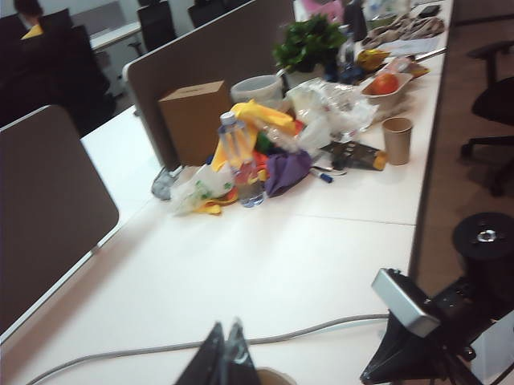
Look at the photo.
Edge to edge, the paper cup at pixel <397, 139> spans 60 mm.
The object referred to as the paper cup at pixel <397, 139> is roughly 120 mm long.
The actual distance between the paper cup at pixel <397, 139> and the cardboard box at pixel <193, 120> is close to 530 mm.
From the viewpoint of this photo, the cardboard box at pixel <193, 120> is 994 mm away.
